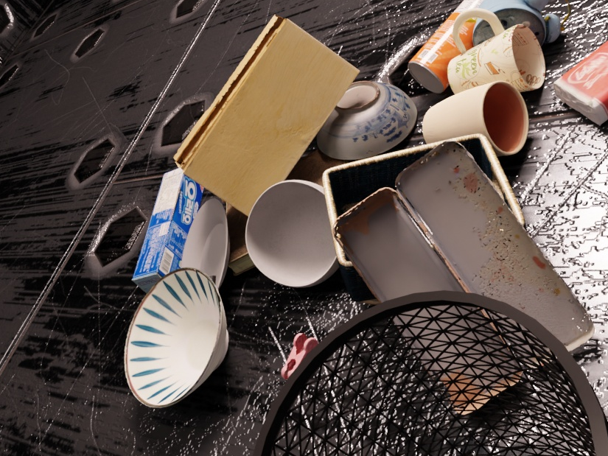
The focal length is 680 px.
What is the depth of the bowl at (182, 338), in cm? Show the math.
Endpoints: (175, 270), (175, 403)
True span ~ 17.1 cm
Apparent span = 403 - 270 = 133 px
Distance from the camera = focal length * true span / apparent span = 680 * 17.1 / 133 = 87.4 cm
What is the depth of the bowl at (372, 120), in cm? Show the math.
Endpoints: (324, 123), (416, 123)
True span ~ 12.9 cm
Apparent span = 416 - 324 = 92 px
Distance from the camera = focal length * true span / apparent span = 680 * 12.9 / 92 = 95.3 cm
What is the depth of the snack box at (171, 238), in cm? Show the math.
Endpoints: (184, 174), (147, 293)
True span ~ 20.2 cm
Apparent span = sqrt((184 - 147)**2 + (293 - 174)**2) = 125 px
Distance from the camera = focal length * true span / apparent span = 680 * 20.2 / 125 = 109.9 cm
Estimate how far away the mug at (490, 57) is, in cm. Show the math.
Endpoints: (448, 64), (545, 64)
True span ~ 12.2 cm
Apparent span = 545 - 448 = 97 px
Distance from the camera = focal length * true span / apparent span = 680 * 12.2 / 97 = 85.5 cm
